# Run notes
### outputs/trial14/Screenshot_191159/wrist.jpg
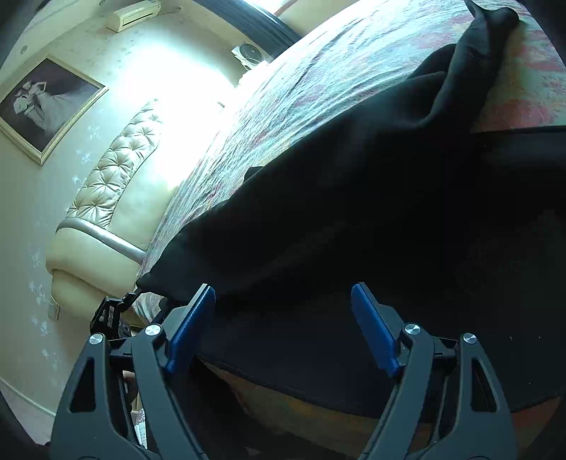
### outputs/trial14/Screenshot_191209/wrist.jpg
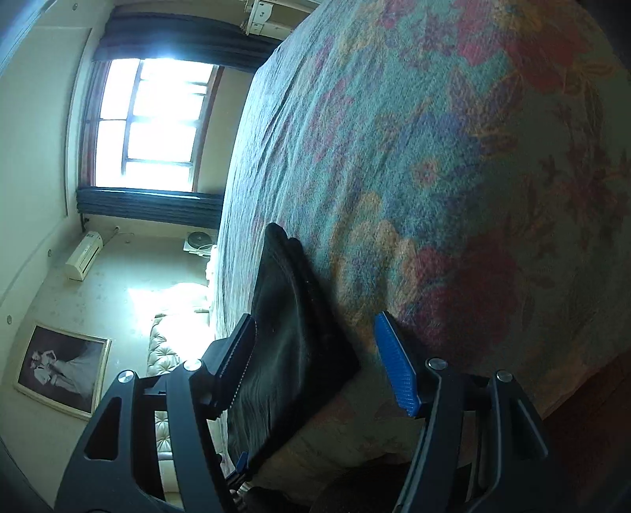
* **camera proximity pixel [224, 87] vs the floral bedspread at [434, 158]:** The floral bedspread at [434, 158]
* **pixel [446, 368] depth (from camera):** 2.6 inches
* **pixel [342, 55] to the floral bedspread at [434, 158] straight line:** 7.0 inches
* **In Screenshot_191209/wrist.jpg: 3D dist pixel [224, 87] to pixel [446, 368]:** 138.4 inches
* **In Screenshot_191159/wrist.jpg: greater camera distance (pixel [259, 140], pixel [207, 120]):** Pixel [207, 120]
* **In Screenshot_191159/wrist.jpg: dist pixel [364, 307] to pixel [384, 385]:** 2.5 inches
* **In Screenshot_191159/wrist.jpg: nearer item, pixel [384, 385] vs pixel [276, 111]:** Pixel [384, 385]
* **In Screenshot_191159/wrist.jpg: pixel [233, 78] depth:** 79.9 inches
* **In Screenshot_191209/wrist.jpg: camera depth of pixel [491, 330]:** 2.5 inches
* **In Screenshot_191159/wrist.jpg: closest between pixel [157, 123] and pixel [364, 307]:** Pixel [364, 307]
